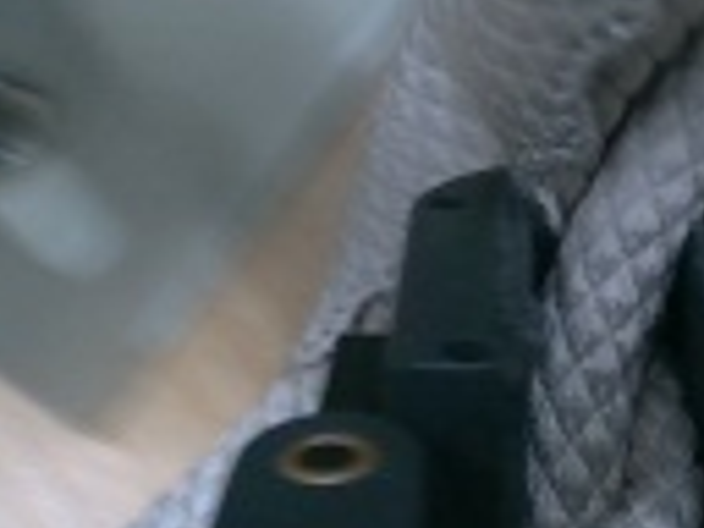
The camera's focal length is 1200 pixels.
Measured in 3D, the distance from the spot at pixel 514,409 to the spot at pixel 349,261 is 4.0 cm.
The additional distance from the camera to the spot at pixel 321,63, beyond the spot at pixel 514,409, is 6.4 cm.
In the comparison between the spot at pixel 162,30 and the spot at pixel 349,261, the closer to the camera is the spot at pixel 349,261.
